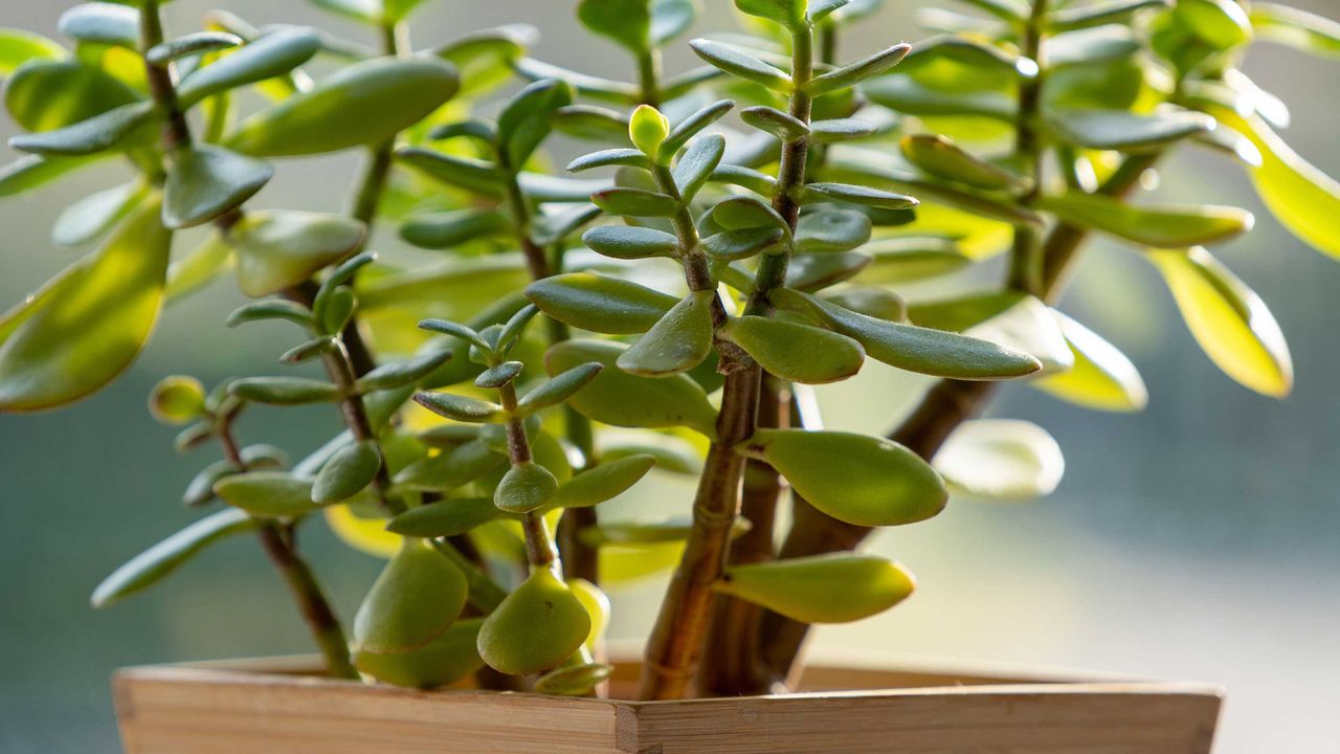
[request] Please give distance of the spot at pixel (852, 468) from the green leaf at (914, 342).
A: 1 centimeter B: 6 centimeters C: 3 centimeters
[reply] C: 3 centimeters
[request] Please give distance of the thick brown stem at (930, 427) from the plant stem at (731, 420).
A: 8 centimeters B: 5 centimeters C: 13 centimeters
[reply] A: 8 centimeters
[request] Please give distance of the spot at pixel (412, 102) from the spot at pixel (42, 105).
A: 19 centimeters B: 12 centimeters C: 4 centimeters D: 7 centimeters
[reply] D: 7 centimeters
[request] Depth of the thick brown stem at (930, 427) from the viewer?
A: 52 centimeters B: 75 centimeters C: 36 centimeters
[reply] C: 36 centimeters
